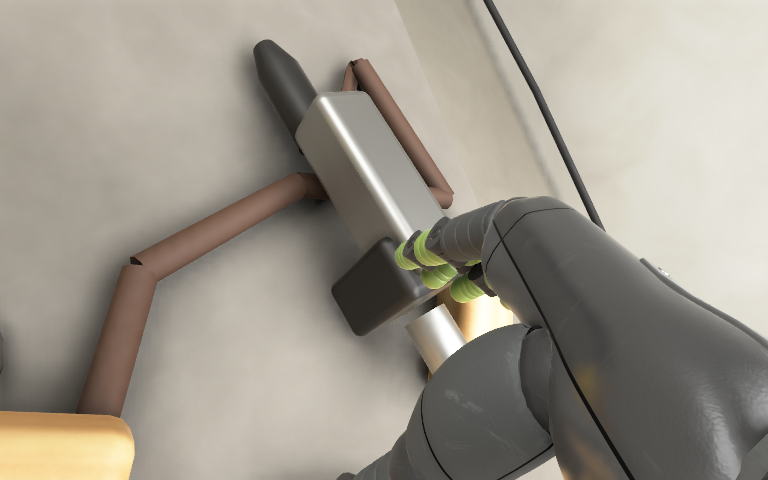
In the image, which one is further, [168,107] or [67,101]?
[168,107]

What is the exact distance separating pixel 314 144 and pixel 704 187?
1929 mm

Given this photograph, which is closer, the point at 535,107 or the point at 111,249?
the point at 111,249

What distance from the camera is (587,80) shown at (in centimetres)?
203.1

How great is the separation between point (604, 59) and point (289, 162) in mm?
2015

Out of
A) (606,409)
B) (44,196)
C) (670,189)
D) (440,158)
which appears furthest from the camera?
(670,189)

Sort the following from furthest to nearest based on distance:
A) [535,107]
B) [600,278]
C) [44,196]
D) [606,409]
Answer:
[535,107] → [44,196] → [600,278] → [606,409]

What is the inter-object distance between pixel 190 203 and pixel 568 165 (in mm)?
558

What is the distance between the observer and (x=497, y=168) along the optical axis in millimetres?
2021

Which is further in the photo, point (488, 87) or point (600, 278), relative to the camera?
point (488, 87)

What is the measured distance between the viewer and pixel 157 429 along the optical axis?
0.886 ft

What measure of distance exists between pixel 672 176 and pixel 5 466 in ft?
7.055

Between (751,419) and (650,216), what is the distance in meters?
2.155

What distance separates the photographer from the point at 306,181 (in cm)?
36.9

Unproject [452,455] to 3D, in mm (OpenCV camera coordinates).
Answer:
(15, 48, 100)

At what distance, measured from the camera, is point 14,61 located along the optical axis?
0.297m

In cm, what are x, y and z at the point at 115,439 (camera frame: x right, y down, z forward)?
(-12.4, 9.2, 20.8)

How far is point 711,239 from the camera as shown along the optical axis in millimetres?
1770

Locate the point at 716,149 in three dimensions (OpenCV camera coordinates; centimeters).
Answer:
(126.3, -34.4, 171.5)

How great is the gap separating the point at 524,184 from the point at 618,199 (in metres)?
0.407

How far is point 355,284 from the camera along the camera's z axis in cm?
33.9

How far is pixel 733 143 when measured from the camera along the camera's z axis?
167.4 centimetres

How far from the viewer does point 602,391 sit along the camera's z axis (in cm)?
7.5
